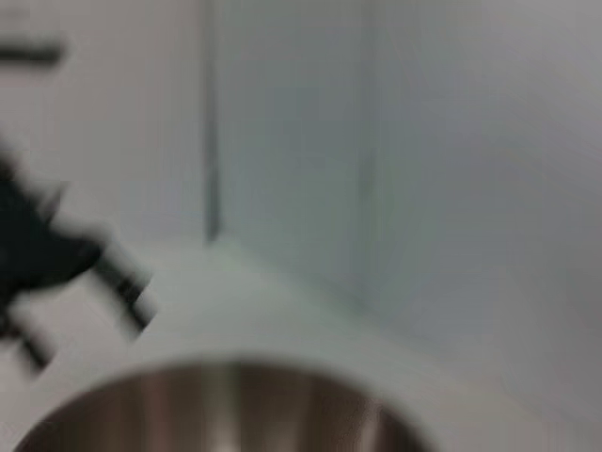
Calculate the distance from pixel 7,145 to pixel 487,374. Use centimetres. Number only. 69.3
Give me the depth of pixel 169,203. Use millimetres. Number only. 971
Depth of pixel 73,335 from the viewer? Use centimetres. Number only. 65.7
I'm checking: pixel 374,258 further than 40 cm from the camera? Yep
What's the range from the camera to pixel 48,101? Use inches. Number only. 32.4
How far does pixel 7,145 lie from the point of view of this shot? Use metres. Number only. 0.801
